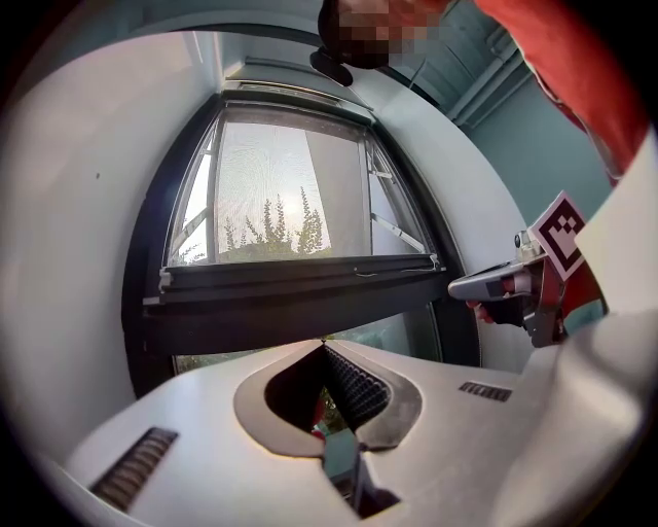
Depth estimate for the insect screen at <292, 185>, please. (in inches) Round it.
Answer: Somewhere near 24 in.
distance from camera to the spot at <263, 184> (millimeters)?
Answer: Somewhere near 552 mm.
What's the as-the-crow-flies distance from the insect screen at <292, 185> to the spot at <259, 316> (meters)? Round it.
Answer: It's about 0.55 m.
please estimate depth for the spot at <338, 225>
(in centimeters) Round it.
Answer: Approximately 70 cm.
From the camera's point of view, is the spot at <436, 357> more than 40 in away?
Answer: Nope.
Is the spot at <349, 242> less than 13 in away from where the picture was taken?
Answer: Nope.
